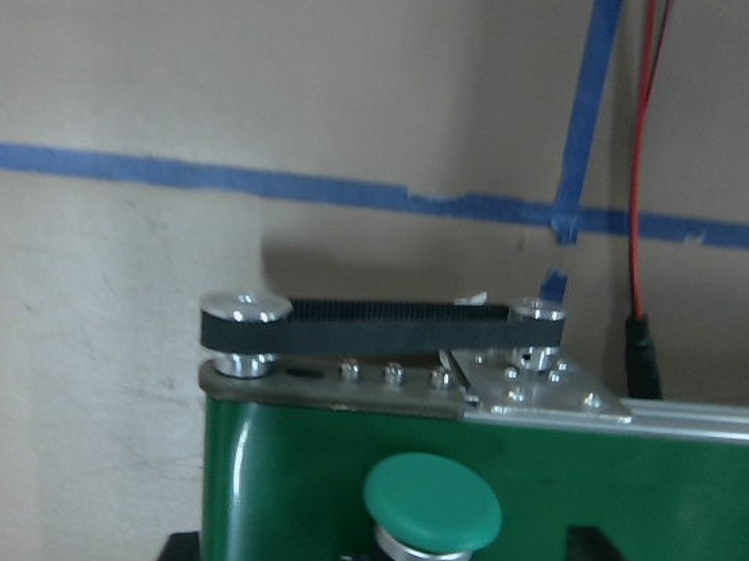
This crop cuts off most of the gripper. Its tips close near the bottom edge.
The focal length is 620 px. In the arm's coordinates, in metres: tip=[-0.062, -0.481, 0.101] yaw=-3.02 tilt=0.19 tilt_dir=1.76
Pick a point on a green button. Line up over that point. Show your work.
Green button: at (431, 506)
Spot straight below the gripper: (371, 494)
Error right in the image ≈ 0.017 m
Error up in the image ≈ -0.001 m
Image right, in the arm's axes = (cos(yaw), sin(yaw)) = (cos(-3.02), sin(-3.02)) = (-0.993, -0.121)
Image up, in the arm's axes = (-sin(yaw), cos(yaw)) = (0.121, -0.993)
Move = error right × image right + error up × image up = 0.017 × (-0.993, -0.121) + (-0.001) × (0.121, -0.993) = (-0.017, -0.001) m
Goal = tip + move = (-0.062, -0.481) + (-0.017, -0.001) = (-0.079, -0.482) m
Length of the move = √((-0.017)² + (-0.001)²) = 0.017 m
Lined up already (within 0.02 m)? 0.017 < 0.02, so yes
